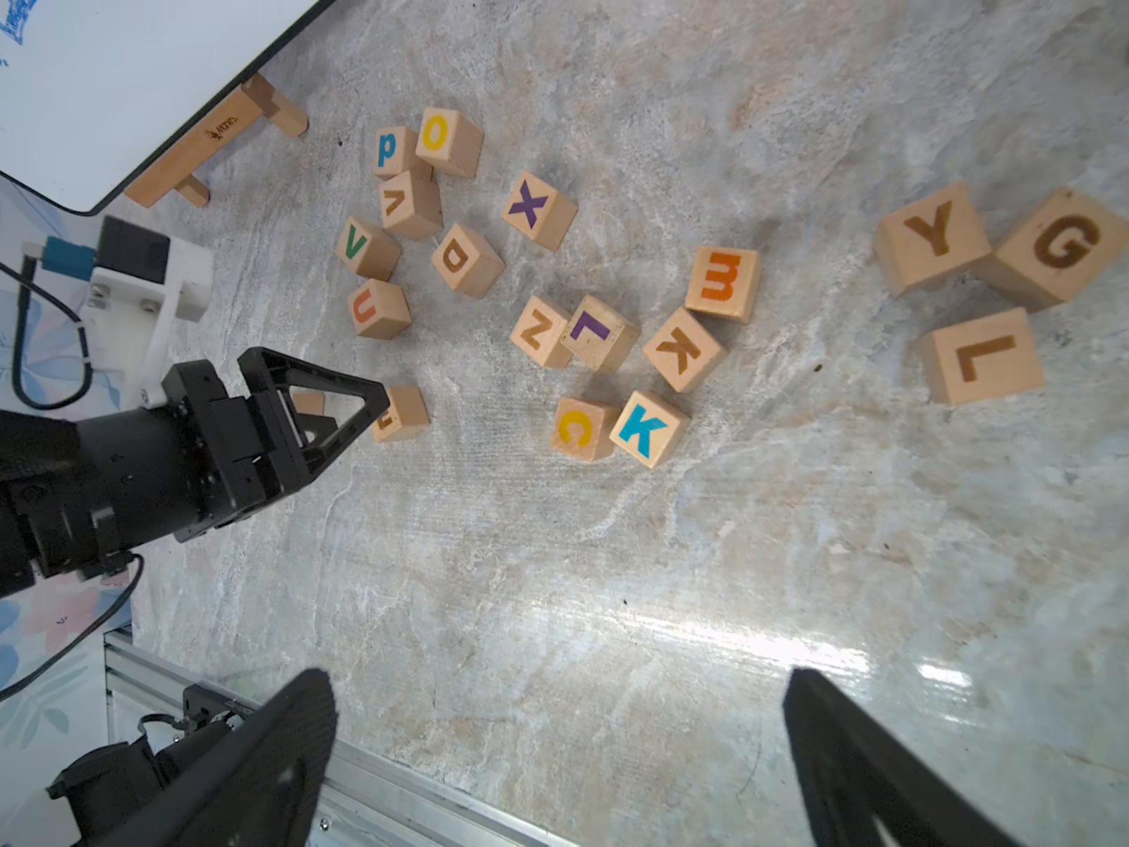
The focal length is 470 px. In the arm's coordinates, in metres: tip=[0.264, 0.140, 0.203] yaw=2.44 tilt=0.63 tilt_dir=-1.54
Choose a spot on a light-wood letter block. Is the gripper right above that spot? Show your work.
Light-wood letter block: at (651, 425)
Spot straight below the gripper: (722, 517)
Error right in the picture ≈ -0.032 m
Error up in the picture ≈ 0.049 m
Picture right, in the arm's axes = (cos(yaw), sin(yaw)) = (cos(2.44), sin(2.44)) = (-0.764, 0.645)
Picture up, in the arm's axes = (-sin(yaw), cos(yaw)) = (-0.645, -0.764)
Move = error right · picture right + error up · picture up = -0.032 · (-0.764, 0.645) + 0.049 · (-0.645, -0.764) = (-0.007, -0.058) m
New position = tip + move = (0.264, 0.140) + (-0.007, -0.058) = (0.257, 0.082) m
Length of the move = √((-0.007)² + (-0.058)²) = 0.058 m
Lined up (within 0.02 m)? 0.058 ≥ 0.02, so no
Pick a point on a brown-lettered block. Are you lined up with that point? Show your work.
Brown-lettered block: at (1075, 236)
Spot straight below the gripper: (722, 517)
Error right in the picture ≈ 0.130 m
Error up in the picture ≈ 0.115 m
Picture right, in the arm's axes = (cos(yaw), sin(yaw)) = (cos(2.44), sin(2.44)) = (-0.764, 0.645)
Picture up, in the arm's axes = (-sin(yaw), cos(yaw)) = (-0.645, -0.764)
Move = error right · picture right + error up · picture up = 0.130 · (-0.764, 0.645) + 0.115 · (-0.645, -0.764) = (-0.173, -0.004) m
New position = tip + move = (0.264, 0.140) + (-0.173, -0.004) = (0.091, 0.136) m
Length of the move = √((-0.173)² + (-0.004)²) = 0.173 m
Lined up (within 0.02 m)? 0.173 ≥ 0.02, so no
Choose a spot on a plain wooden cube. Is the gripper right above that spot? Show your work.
Plain wooden cube: at (981, 360)
Spot straight below the gripper: (722, 517)
Error right in the picture ≈ 0.105 m
Error up in the picture ≈ 0.074 m
Picture right, in the arm's axes = (cos(yaw), sin(yaw)) = (cos(2.44), sin(2.44)) = (-0.764, 0.645)
Picture up, in the arm's axes = (-sin(yaw), cos(yaw)) = (-0.645, -0.764)
Move = error right · picture right + error up · picture up = 0.105 · (-0.764, 0.645) + 0.074 · (-0.645, -0.764) = (-0.128, 0.011) m
New position = tip + move = (0.264, 0.140) + (-0.128, 0.011) = (0.136, 0.151) m
Length of the move = √((-0.128)² + 0.011²) = 0.128 m
Lined up (within 0.02 m)? 0.128 ≥ 0.02, so no
